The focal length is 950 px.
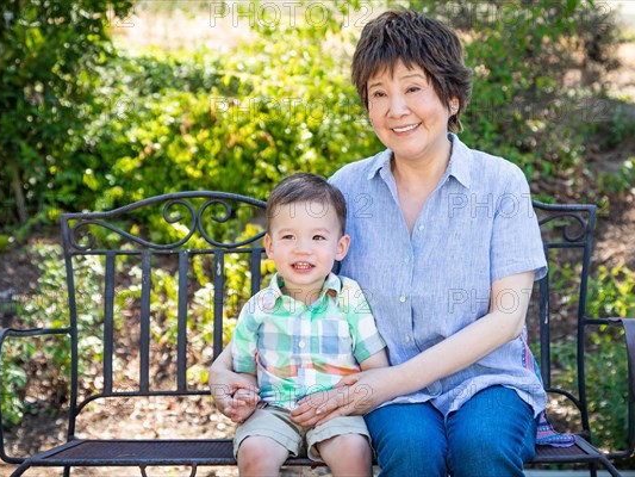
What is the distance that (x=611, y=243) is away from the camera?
18.4ft

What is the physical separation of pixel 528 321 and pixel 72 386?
2654mm

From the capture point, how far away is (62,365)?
4422 millimetres

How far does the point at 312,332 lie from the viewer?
2.78 metres

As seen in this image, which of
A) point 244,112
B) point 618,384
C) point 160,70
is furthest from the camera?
point 160,70

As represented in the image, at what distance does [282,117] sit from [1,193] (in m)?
1.89

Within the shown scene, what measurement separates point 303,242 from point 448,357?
1.73ft

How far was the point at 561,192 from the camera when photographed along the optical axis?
19.0 ft

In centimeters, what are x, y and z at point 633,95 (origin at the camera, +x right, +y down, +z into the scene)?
(246, -111, 736)

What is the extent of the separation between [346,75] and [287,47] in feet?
1.33

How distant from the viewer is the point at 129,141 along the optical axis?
5.43 metres

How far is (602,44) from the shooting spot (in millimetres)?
7199

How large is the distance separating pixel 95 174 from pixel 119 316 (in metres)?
1.04

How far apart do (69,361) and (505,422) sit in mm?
2389

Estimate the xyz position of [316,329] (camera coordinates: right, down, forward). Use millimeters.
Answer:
(-3, 267, 2776)

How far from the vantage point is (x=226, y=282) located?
4512mm

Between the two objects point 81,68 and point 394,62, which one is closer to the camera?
point 394,62

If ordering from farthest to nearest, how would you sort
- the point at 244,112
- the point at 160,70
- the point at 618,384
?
the point at 160,70, the point at 244,112, the point at 618,384

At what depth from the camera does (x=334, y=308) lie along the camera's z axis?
279 cm

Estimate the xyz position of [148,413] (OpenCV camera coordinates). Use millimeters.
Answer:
(-799, 825, 4484)

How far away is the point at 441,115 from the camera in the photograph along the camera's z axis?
2.78 metres

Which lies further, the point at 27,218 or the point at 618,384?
the point at 27,218

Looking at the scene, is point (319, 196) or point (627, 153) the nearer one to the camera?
point (319, 196)
